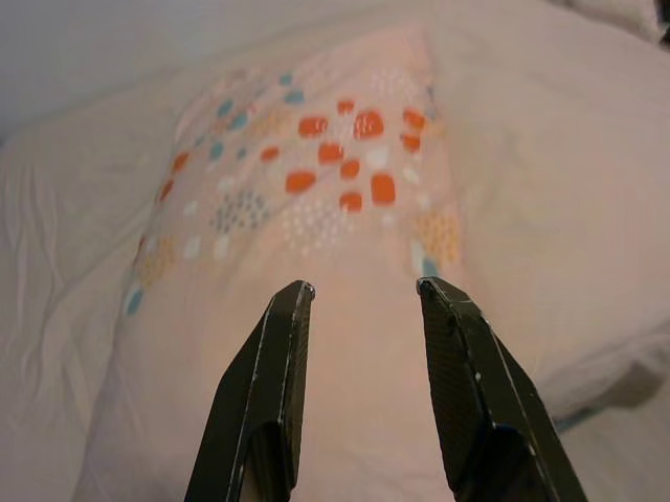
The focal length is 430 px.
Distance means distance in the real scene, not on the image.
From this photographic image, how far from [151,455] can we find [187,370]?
0.227 ft

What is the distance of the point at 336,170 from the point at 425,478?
0.895ft

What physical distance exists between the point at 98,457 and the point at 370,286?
0.270 meters

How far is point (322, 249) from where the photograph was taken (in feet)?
1.220

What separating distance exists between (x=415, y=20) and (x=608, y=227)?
0.600 meters

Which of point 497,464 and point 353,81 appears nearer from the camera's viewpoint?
point 497,464

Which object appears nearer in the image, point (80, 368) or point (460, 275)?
point (460, 275)

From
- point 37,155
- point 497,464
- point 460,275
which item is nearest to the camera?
point 497,464

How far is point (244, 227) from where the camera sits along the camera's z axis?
0.398 metres

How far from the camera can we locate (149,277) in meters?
0.415

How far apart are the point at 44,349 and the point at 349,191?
45.6 cm

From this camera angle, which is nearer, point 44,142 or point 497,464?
point 497,464

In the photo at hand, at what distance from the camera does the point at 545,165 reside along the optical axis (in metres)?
0.574

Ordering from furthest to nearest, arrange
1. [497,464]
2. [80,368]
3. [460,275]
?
[80,368], [460,275], [497,464]

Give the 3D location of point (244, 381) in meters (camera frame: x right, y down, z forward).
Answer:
(-0.016, 0.023, 0.074)

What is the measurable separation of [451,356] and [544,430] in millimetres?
23

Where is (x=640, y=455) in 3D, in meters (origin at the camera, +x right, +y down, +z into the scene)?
(0.576, 0.390, 0.806)

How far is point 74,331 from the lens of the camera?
56.2cm

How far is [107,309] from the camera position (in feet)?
1.880

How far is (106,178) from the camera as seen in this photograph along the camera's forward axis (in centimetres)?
75.2

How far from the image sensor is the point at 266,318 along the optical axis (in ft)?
0.292

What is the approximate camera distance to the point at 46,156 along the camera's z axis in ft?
2.628

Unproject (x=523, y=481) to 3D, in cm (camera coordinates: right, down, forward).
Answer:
(2.8, 3.5, 6.4)
